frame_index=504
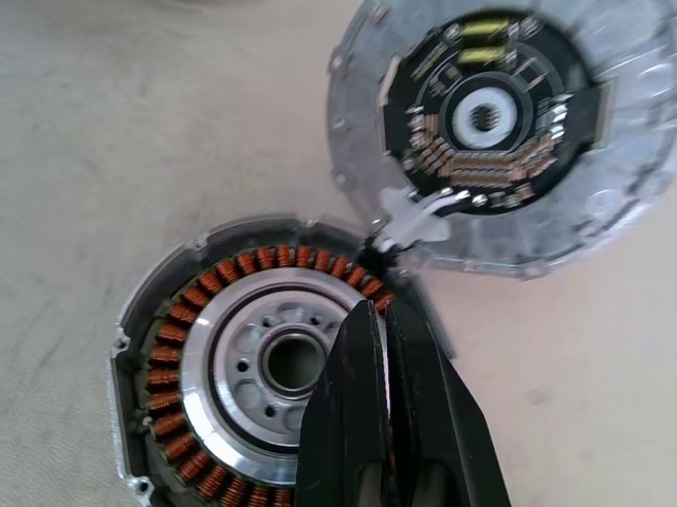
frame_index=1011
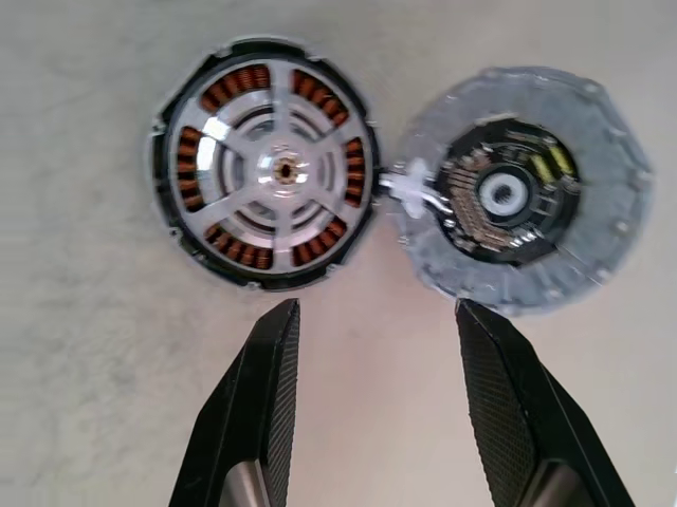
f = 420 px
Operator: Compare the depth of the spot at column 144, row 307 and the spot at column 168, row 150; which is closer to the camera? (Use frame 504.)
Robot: the spot at column 144, row 307
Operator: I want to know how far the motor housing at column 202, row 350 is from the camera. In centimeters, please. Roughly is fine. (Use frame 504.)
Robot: approx. 10 centimetres
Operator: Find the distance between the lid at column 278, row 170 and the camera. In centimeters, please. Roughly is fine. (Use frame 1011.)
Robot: approx. 15 centimetres
